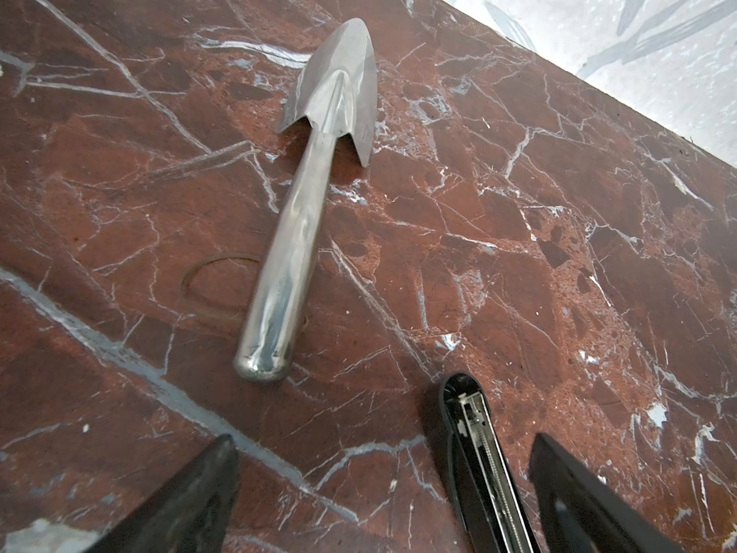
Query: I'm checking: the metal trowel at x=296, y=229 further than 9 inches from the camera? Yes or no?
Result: No.
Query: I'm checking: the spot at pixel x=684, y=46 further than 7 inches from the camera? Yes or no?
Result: Yes.
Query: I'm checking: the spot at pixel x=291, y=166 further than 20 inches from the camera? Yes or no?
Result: No.
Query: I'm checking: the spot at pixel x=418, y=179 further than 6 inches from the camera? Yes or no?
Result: Yes.
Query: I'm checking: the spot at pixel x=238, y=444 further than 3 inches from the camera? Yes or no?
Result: Yes.
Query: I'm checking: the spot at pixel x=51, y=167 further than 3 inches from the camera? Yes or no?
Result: Yes.
